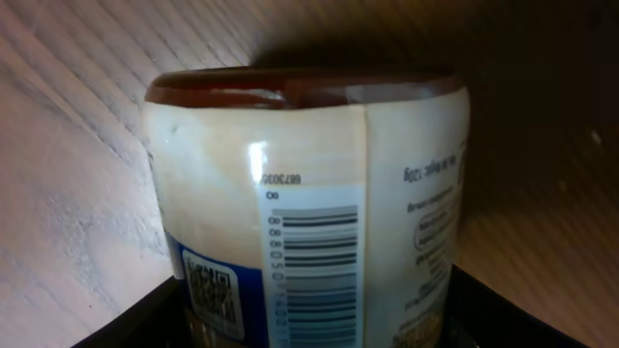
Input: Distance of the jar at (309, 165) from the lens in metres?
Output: 0.05 m
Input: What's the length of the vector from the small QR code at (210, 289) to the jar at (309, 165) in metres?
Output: 0.03 m
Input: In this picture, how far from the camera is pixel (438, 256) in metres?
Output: 0.06 m
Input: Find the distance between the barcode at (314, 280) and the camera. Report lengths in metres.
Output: 0.06 m
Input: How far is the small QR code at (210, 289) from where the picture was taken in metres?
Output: 0.06 m
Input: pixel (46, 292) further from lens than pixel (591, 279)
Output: Yep
